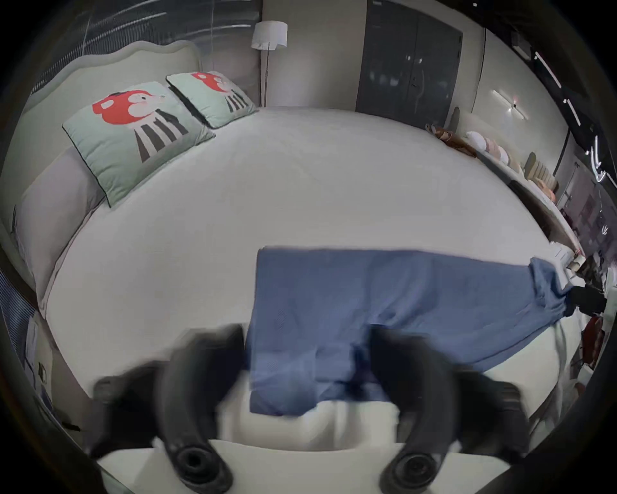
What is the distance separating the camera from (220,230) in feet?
0.711

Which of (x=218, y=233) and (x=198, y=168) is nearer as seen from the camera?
(x=218, y=233)

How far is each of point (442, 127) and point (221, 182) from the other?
334.5cm

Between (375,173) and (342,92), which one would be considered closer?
(375,173)

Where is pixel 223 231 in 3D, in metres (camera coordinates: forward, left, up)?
(0.216, 0.109, 0.020)

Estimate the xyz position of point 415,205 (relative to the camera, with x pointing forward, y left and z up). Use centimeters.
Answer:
(27.4, -18.1, 7.1)

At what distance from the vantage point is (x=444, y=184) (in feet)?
1.165

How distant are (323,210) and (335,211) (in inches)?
0.65

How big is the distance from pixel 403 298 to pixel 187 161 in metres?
0.534

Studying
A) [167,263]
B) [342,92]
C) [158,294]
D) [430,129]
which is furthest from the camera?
[342,92]

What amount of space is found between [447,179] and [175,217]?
0.612 meters

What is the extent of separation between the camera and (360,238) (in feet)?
0.705

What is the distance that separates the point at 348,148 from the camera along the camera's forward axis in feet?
1.389

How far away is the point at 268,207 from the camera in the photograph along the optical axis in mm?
247

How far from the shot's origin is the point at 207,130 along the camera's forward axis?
47.5 cm

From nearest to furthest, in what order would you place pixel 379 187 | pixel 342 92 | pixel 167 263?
pixel 167 263 → pixel 379 187 → pixel 342 92

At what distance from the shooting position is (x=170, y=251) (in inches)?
7.49

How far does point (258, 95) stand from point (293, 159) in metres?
2.448

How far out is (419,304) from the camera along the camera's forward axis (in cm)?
15.6

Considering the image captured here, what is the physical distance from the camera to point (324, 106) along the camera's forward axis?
2099 mm

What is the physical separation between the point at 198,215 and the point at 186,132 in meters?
0.375

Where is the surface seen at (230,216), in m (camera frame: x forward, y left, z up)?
(0.234, 0.108, 0.041)

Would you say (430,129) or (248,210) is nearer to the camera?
(248,210)
